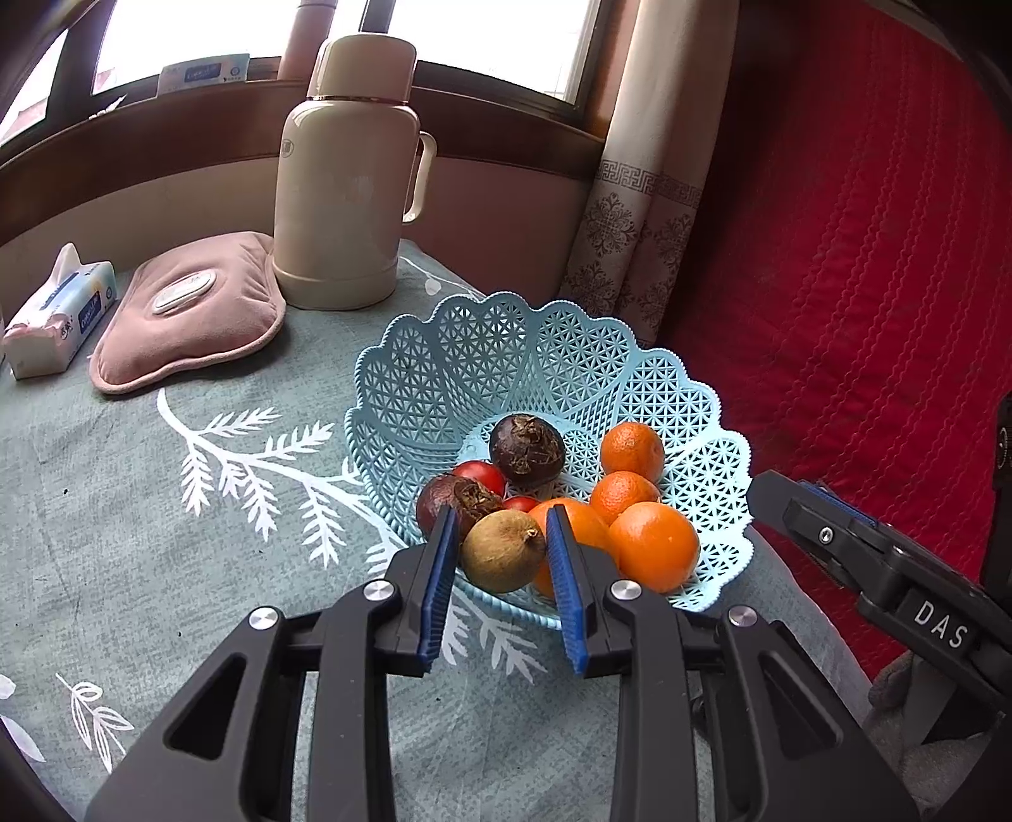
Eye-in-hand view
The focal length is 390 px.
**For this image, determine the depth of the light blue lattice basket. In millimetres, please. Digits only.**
225

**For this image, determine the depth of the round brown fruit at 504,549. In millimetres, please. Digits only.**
116

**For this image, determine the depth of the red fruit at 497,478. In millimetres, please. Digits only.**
185

